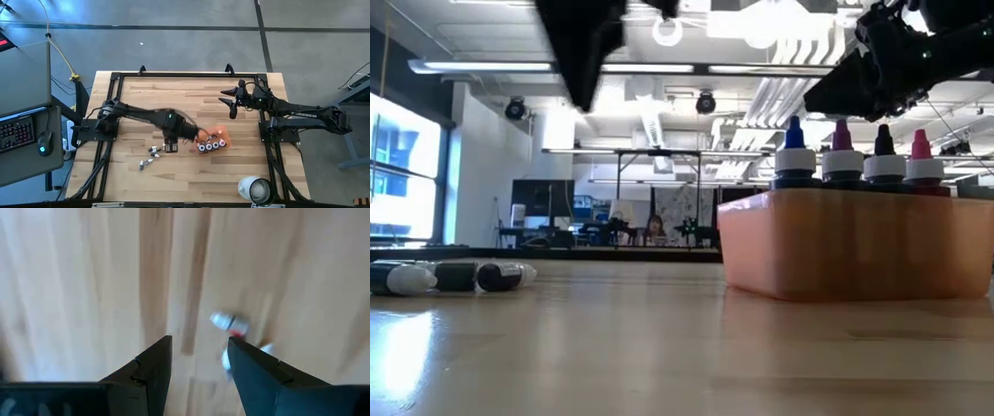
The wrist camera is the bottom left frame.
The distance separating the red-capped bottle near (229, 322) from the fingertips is fourteen centimetres.
